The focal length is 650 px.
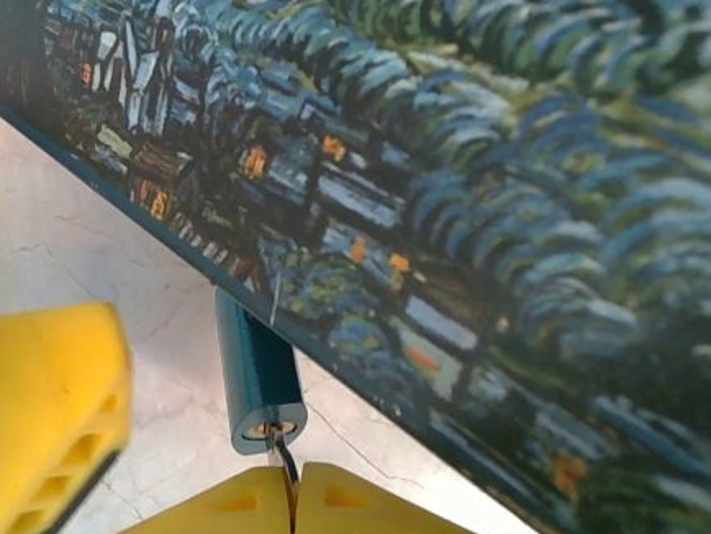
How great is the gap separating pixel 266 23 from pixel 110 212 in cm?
17.8

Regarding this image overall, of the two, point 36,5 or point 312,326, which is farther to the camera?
point 36,5

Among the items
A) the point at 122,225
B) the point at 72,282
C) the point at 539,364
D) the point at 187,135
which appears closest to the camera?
the point at 539,364

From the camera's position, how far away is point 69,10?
0.284ft

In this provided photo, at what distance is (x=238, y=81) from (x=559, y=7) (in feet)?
0.107

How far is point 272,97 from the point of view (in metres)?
0.063

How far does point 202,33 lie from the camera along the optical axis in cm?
6.8

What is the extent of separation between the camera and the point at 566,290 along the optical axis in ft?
0.156

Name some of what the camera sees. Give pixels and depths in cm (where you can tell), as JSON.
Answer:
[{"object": "padlock", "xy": [256, 375], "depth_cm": 9.2}, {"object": "thin dark key", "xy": [285, 452]}]

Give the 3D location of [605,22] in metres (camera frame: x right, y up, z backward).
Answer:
(0.016, 0.016, -0.044)

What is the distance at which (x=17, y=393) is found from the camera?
0.428ft

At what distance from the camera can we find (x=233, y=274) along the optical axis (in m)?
0.068

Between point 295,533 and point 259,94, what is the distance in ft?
0.156

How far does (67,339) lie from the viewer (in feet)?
0.423

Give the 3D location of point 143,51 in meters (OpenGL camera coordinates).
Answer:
(-0.026, 0.026, -0.076)

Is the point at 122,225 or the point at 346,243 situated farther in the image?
the point at 122,225

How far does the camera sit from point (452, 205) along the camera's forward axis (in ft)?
0.169

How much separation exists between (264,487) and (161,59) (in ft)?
0.180
